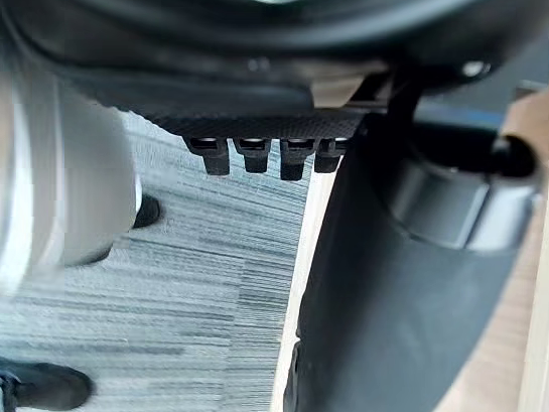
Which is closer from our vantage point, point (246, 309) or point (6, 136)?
point (6, 136)

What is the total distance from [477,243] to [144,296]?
1.935ft

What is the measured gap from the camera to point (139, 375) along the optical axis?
0.530m

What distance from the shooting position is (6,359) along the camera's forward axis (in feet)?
1.477

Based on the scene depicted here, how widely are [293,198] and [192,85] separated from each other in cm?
64.2

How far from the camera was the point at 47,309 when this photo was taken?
0.481 m

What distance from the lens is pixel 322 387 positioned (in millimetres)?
62

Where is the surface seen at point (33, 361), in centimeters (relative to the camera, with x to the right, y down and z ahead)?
(-39.2, 25.2, 46.6)

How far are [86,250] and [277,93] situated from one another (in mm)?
187

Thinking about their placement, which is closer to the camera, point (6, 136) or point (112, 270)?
point (6, 136)

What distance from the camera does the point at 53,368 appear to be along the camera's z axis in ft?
1.564

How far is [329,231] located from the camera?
0.062 m

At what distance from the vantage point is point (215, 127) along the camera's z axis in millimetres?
83

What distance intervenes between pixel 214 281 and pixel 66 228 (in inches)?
18.27

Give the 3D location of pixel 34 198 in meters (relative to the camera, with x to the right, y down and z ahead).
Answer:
(-0.102, -0.003, 0.128)

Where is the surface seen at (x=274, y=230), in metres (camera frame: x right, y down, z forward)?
(0.000, 0.053, 0.668)

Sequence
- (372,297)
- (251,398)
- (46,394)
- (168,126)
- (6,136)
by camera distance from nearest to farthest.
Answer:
(372,297)
(168,126)
(6,136)
(46,394)
(251,398)

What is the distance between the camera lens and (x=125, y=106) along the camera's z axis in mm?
64

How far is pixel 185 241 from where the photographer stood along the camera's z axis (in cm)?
58.5

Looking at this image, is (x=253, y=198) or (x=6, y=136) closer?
(x=6, y=136)

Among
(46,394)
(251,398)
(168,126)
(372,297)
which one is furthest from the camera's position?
(251,398)

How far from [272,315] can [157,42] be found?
0.661 m
